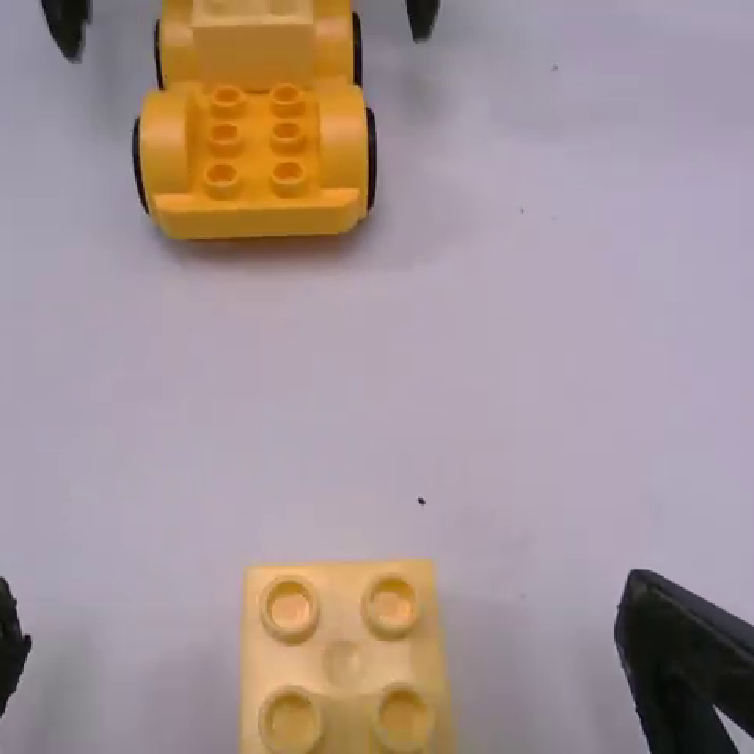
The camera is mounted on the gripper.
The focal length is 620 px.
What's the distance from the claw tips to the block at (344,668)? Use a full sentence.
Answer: The block at (344,668) is located 1.0 centimetres from the end effector's fingertips.
